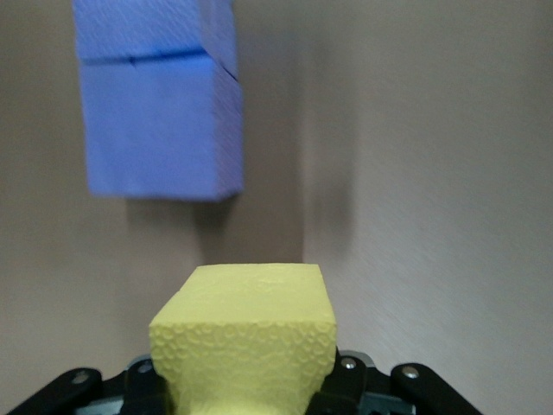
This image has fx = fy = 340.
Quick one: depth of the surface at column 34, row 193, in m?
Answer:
0.222 metres
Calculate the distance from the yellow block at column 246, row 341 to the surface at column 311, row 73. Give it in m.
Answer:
0.149 metres
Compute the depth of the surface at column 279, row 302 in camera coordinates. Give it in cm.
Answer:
11.7 centimetres
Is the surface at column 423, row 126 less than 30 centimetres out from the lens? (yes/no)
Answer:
Yes
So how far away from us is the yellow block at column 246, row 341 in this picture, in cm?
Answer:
10.4 centimetres
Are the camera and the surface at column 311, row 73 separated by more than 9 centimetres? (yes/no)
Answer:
Yes
